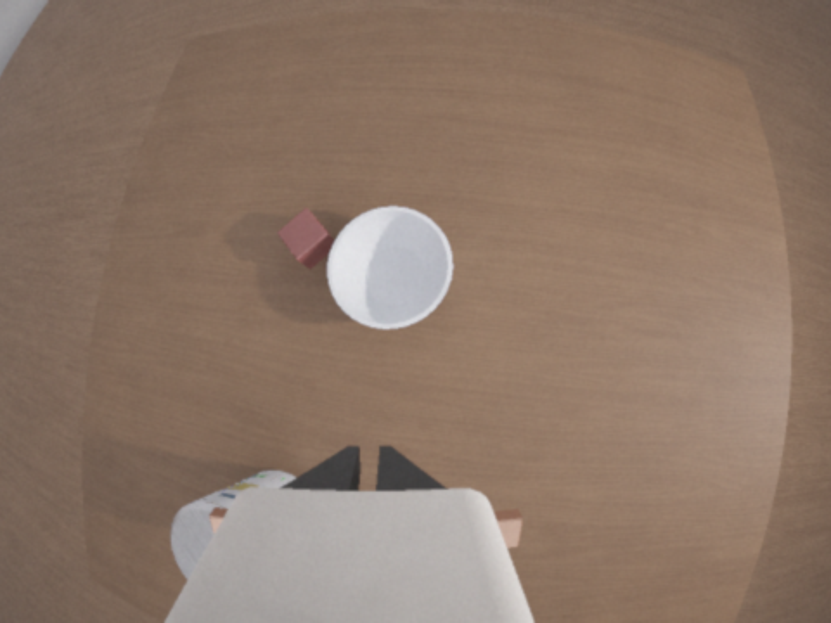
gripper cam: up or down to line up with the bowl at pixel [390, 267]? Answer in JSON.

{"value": "up"}

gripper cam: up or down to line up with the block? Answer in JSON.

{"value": "up"}

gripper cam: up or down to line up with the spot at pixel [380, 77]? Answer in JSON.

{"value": "up"}

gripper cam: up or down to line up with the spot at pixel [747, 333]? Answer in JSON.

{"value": "up"}

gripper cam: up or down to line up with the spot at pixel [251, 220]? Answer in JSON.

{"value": "up"}

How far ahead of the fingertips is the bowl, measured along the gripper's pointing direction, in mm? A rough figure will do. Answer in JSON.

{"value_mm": 176}

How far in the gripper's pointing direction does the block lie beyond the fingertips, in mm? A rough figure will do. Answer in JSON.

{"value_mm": 165}

